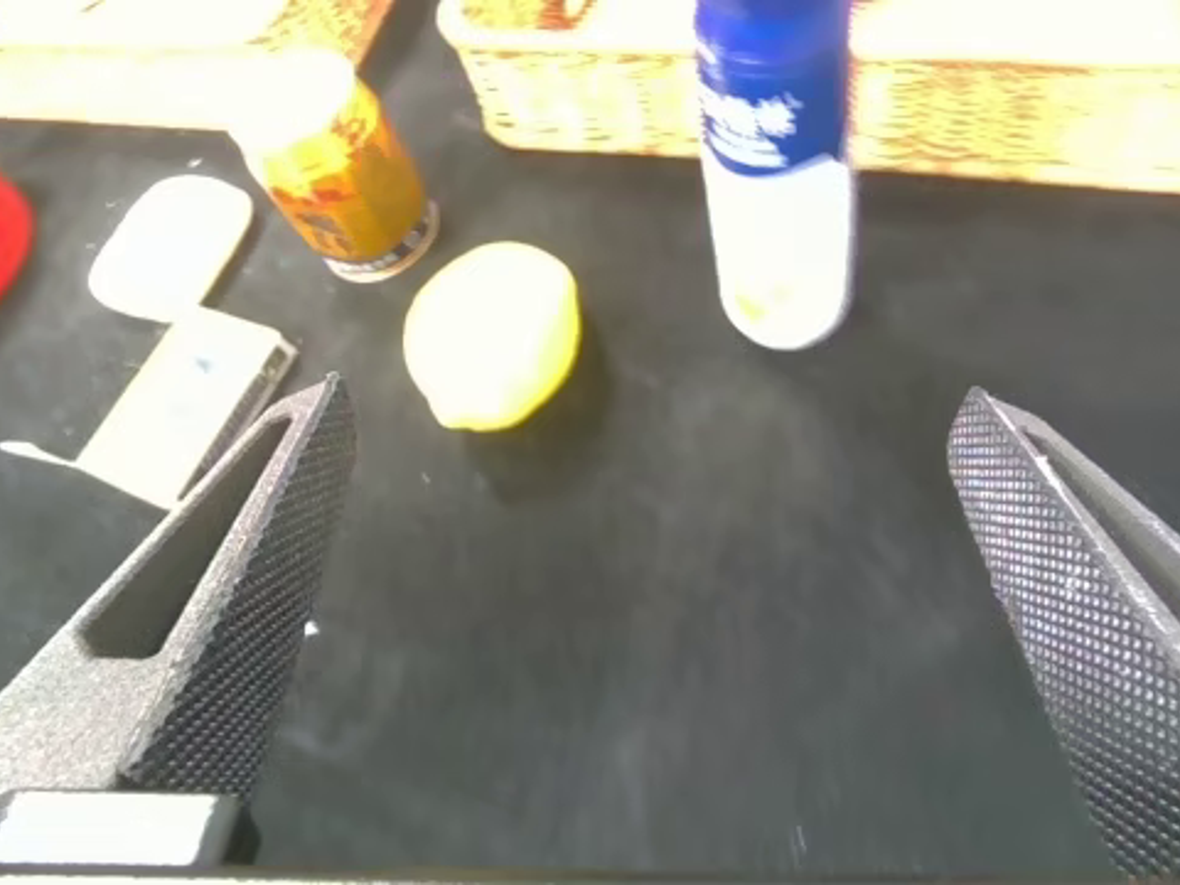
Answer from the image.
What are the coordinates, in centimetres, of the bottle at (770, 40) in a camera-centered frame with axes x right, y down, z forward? (4.8, -10.9, 21.0)
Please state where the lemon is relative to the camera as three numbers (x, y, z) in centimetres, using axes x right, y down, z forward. (-4.0, -4.3, 32.0)
